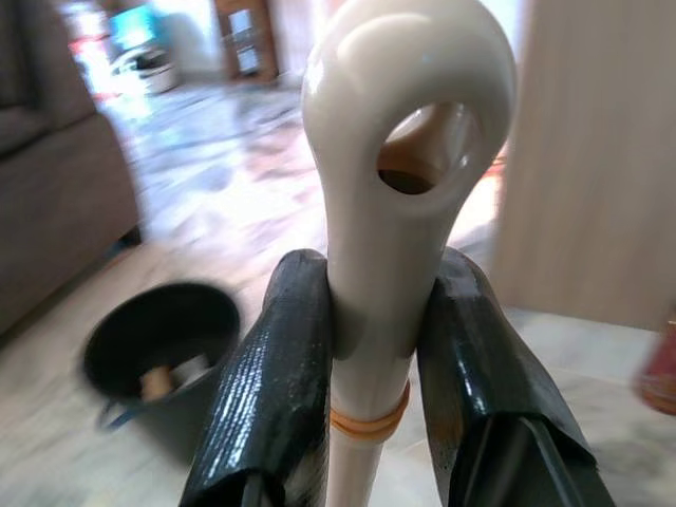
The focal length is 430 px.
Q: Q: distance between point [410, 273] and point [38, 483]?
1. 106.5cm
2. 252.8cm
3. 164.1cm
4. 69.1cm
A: 1
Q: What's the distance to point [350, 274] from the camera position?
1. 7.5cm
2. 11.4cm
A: 1
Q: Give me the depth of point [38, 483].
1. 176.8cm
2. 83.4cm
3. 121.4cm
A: 2
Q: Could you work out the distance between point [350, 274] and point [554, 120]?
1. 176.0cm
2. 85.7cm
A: 2
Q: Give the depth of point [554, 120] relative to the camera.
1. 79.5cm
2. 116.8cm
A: 1
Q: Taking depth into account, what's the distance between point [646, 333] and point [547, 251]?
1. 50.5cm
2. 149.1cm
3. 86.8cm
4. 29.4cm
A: 4
